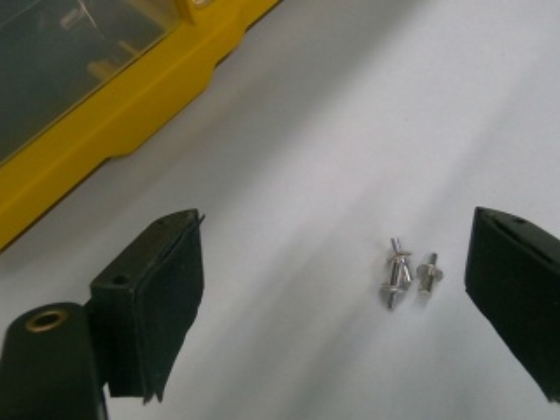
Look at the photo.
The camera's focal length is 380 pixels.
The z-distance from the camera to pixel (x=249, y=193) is 15.8 cm.
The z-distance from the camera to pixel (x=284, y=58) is 18.7 cm.
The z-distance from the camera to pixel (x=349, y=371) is 12.8 cm.
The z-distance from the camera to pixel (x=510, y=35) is 18.3 cm.
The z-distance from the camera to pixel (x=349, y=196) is 15.5 cm.
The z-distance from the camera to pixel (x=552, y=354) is 7.0 cm.
